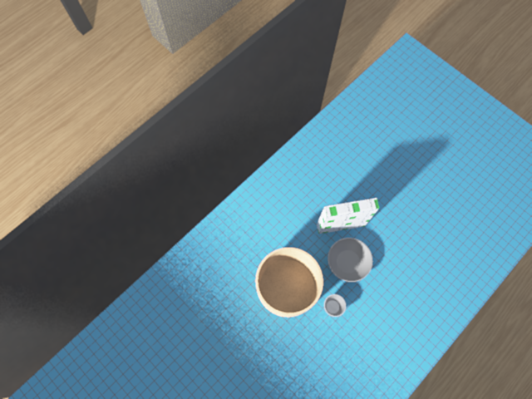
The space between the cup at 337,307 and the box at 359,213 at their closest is 15.8 centimeters.
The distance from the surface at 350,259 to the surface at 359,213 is 15.5 centimeters.
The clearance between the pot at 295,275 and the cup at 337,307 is 2.0 centimeters.
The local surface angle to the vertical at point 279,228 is 90 degrees.
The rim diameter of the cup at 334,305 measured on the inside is 4.7 centimeters.
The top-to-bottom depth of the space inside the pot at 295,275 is 9.7 centimeters.
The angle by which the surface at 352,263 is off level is 0 degrees.
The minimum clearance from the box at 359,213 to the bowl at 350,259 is 2.8 centimeters.
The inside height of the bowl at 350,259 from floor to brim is 2.6 centimeters.
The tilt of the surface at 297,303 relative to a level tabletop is 0 degrees.
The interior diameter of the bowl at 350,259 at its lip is 10.4 centimeters.
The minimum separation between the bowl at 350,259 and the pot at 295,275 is 3.9 centimeters.
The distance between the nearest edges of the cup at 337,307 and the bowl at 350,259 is 4.0 centimeters.
